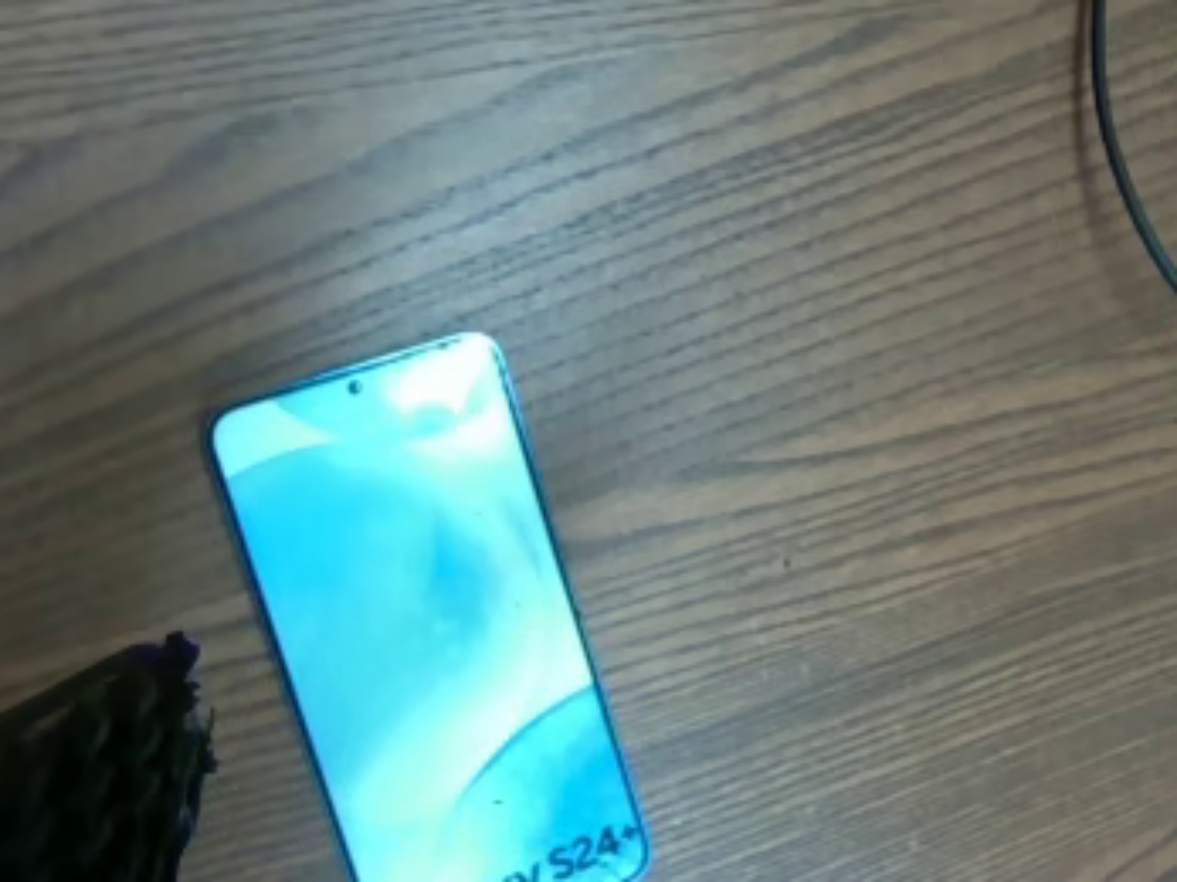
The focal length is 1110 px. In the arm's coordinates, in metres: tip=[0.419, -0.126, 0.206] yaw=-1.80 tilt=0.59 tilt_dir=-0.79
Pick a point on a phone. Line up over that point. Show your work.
Phone: pixel (374, 469)
Going straight down, the gripper lands at: (458, 474)
Offset right in the picture ≈ -0.021 m
Offset up in the picture ≈ 0.001 m
Picture right, in the arm's axes = (cos(yaw), sin(yaw)) = (cos(-1.80), sin(-1.80)) = (-0.227, -0.974)
Picture up, in the arm's axes = (-sin(yaw), cos(yaw)) = (0.974, -0.227)
Move = offset right · picture right + offset up · picture up = -0.021 · (-0.227, -0.974) + 0.001 · (0.974, -0.227) = (0.006, 0.020) m
Goal = tip + move = (0.419, -0.126) + (0.006, 0.020) = (0.425, -0.106) m
Distance to move = √(0.006² + 0.020²) = 0.021 m
Lined up to begin with (within 0.02 m)? 0.021 ≥ 0.02, so no
